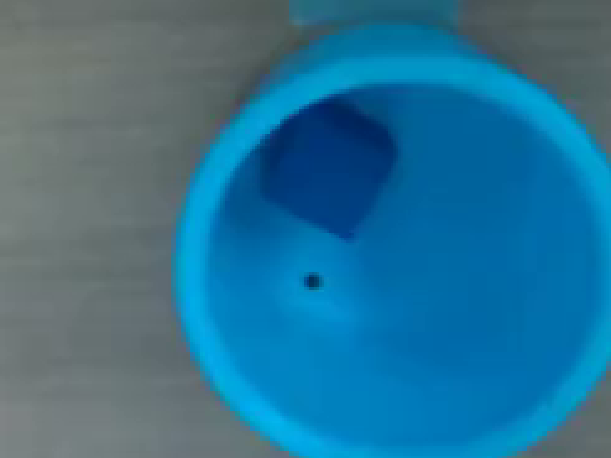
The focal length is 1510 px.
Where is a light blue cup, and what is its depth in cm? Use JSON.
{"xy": [416, 345], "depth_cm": 39.0}
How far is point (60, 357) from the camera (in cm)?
41.4
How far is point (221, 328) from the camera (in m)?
0.336
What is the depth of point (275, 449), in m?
0.422
